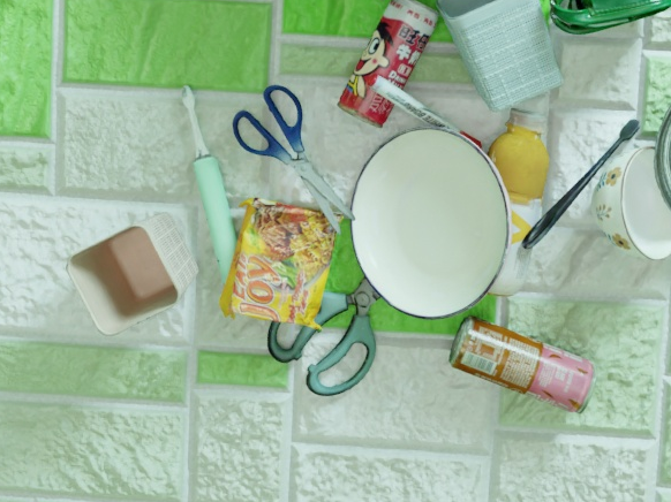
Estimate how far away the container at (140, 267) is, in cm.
107.4
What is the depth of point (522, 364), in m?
1.073
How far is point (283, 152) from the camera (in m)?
1.086
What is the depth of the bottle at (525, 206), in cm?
108.1
